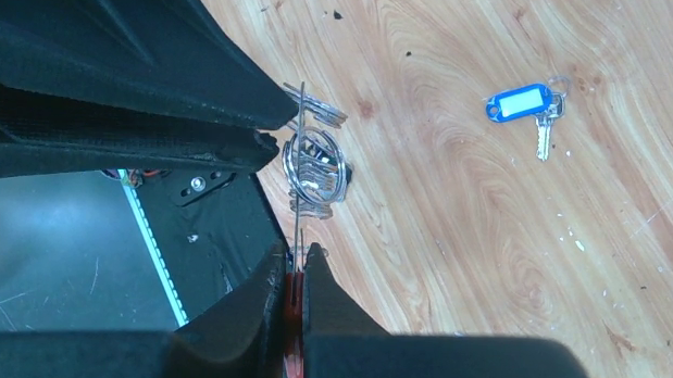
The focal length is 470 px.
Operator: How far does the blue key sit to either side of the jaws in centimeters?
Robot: 16.7 centimetres to the right
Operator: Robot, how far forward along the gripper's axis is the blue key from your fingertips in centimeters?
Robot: 20.5 centimetres
